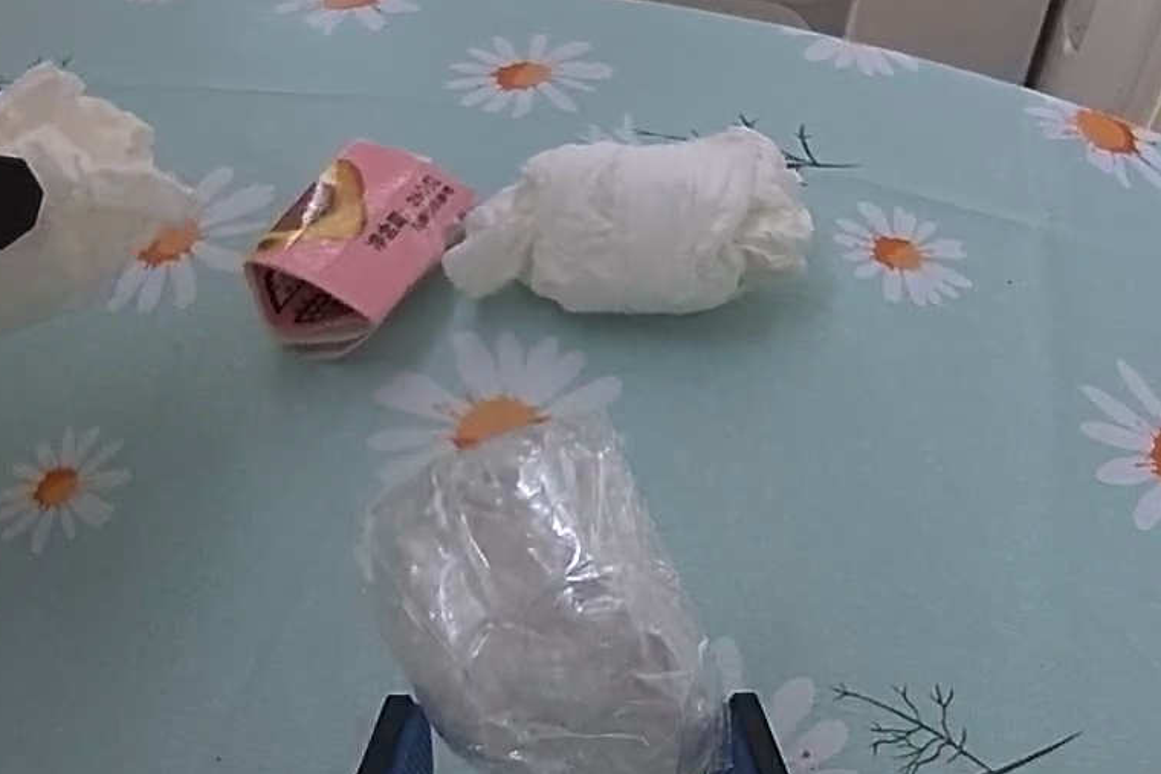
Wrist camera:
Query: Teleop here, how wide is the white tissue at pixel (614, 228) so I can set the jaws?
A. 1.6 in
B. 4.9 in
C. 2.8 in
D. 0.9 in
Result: A
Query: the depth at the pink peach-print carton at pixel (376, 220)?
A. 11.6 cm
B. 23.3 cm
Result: B
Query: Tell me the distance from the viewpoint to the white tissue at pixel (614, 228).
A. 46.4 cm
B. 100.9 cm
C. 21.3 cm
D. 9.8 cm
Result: C
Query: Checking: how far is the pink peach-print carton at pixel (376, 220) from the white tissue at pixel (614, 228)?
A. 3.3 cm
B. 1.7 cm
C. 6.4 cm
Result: C
